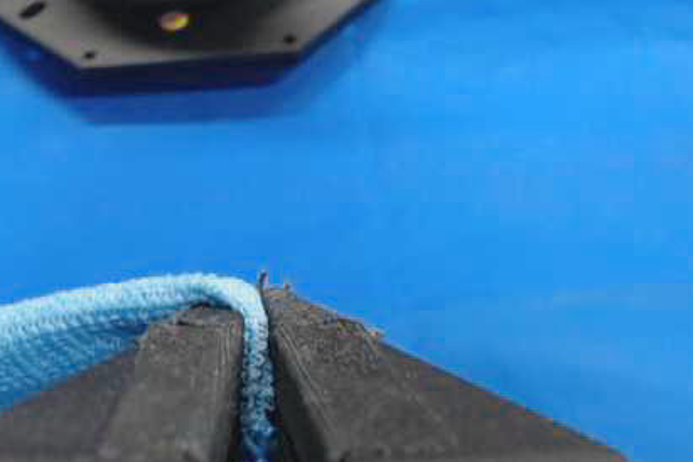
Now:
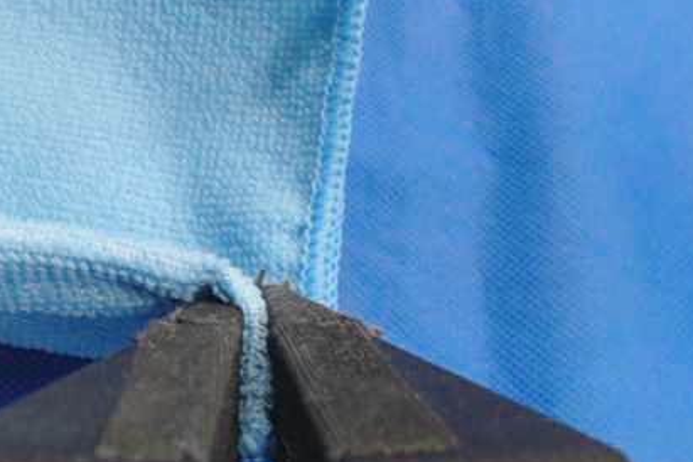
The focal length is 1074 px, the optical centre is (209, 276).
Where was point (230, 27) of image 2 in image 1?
out of view
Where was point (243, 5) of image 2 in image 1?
out of view
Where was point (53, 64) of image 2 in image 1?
out of view
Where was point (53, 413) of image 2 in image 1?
on the gripper
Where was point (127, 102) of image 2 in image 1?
out of view
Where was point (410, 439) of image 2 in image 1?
on the gripper
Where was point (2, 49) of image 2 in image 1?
out of view
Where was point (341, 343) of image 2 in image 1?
on the gripper
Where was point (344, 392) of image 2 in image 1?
on the gripper
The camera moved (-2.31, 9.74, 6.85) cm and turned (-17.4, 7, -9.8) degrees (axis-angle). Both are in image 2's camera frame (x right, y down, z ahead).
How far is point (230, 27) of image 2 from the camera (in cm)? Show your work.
In image 1: out of view, so can't triangulate
Estimated depth ~ 19.0 cm
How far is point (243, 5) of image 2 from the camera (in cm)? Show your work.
In image 1: out of view, so can't triangulate
Estimated depth ~ 19.0 cm
